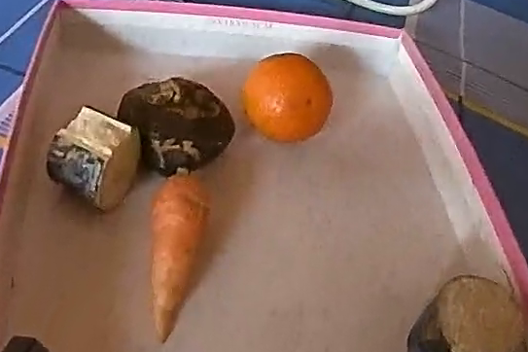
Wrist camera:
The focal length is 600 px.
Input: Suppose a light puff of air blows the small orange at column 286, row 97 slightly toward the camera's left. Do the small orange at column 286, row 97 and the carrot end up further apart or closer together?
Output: closer together
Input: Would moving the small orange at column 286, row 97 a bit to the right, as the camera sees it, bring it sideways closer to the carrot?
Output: no
